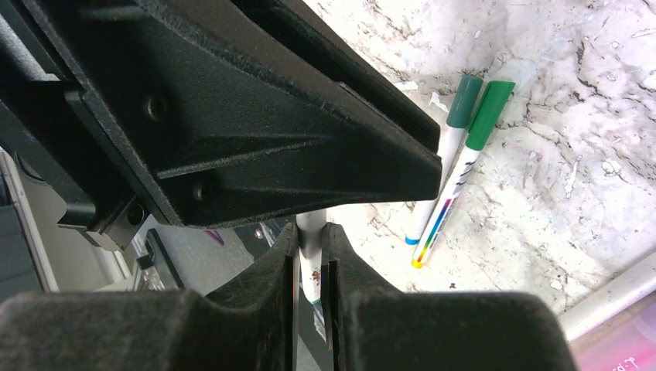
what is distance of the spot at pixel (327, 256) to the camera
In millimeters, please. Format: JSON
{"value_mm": 101}

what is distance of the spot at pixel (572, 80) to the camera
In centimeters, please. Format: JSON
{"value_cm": 16.7}

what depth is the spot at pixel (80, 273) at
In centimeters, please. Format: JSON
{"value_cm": 179.5}

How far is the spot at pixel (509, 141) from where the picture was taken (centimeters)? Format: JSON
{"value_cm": 19.4}

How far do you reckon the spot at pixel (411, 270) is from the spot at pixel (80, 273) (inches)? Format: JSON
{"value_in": 83.6}

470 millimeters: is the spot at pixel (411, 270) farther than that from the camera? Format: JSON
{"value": false}

